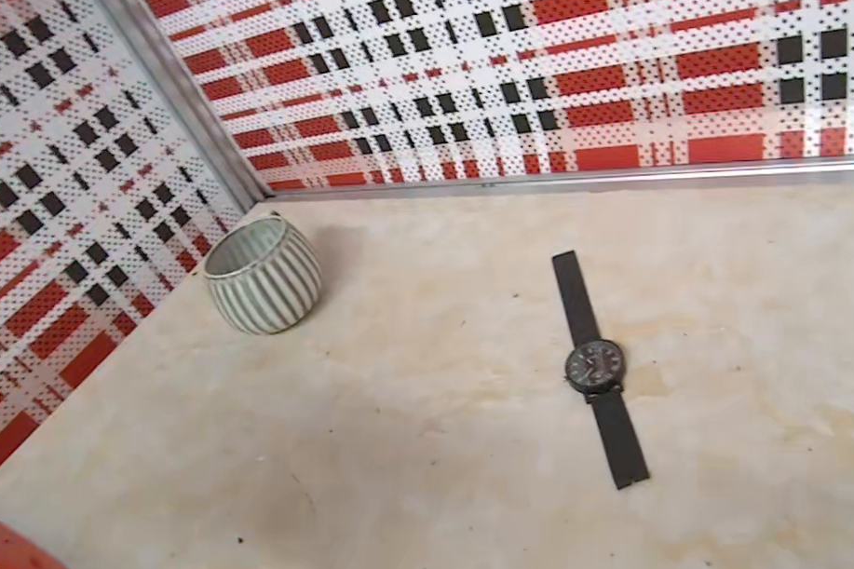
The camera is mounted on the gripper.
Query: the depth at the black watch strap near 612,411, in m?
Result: Approximately 0.399m.
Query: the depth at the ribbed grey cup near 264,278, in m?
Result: Approximately 0.559m.
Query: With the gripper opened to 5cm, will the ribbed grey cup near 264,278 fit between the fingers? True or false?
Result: false
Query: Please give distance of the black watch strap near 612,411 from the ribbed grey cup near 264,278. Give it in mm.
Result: The distance is about 332mm.
